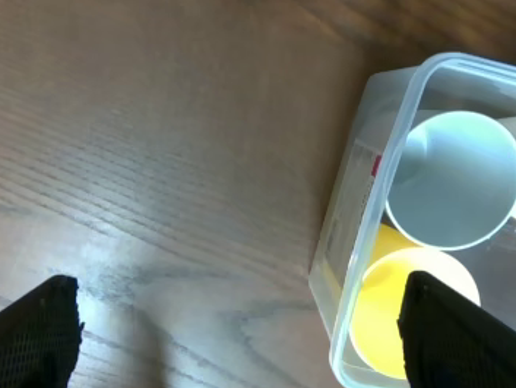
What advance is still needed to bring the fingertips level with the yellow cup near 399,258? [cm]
14.7
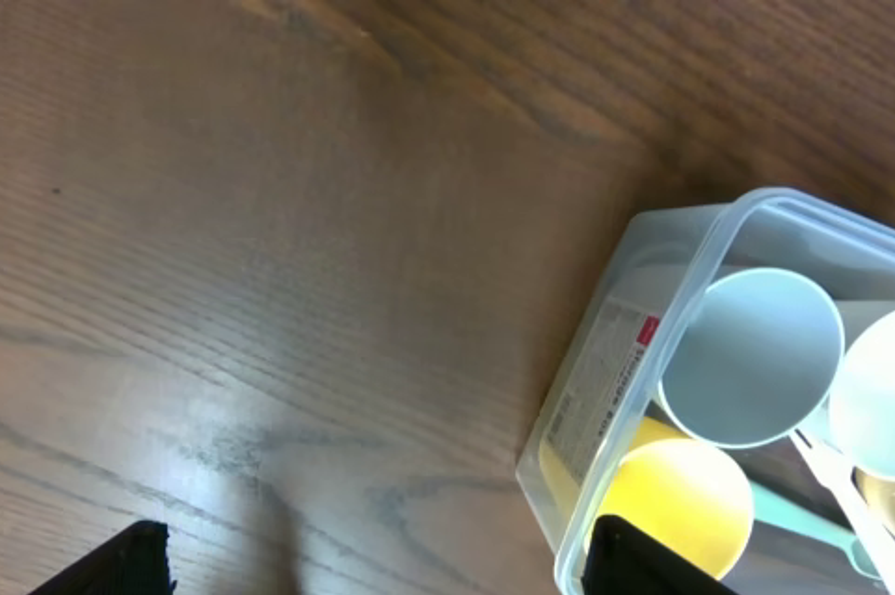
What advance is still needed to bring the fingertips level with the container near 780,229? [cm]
16.6
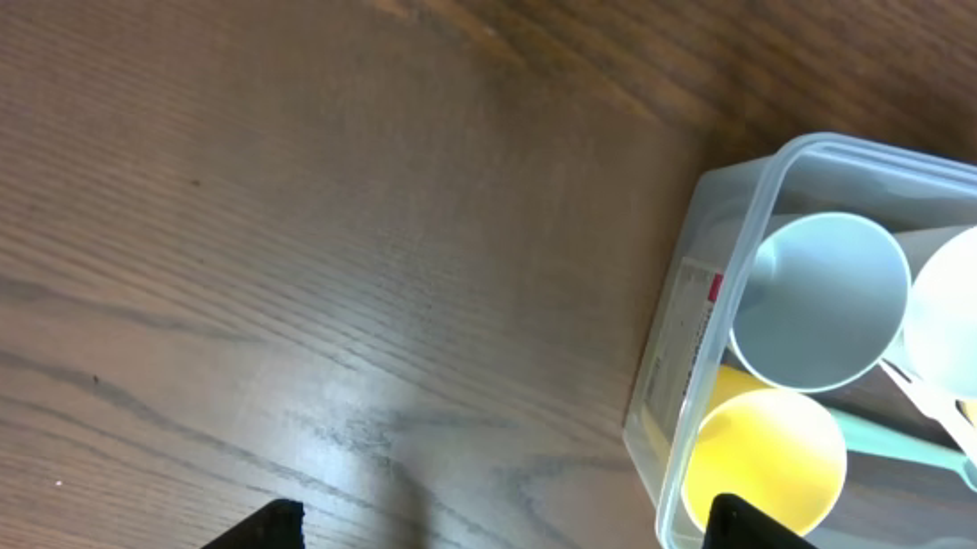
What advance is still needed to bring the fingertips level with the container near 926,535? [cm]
20.4
